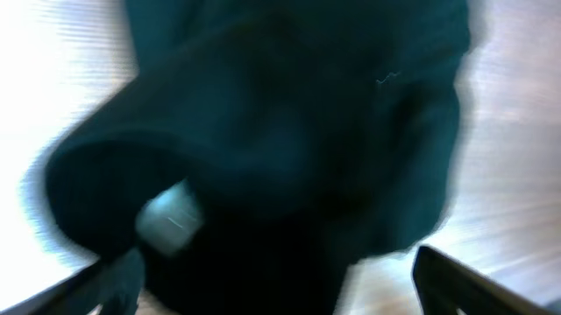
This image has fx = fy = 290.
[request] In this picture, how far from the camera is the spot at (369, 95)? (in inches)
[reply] 8 inches.
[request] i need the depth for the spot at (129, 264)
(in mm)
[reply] Close to 86 millimeters.
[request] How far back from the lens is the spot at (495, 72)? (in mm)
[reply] The depth is 256 millimeters.
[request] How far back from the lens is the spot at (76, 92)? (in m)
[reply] The camera is 0.14 meters from the spot at (76, 92).
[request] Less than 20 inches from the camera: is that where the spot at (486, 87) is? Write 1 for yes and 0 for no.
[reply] 1
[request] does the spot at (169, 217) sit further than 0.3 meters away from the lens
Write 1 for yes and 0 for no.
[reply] 0
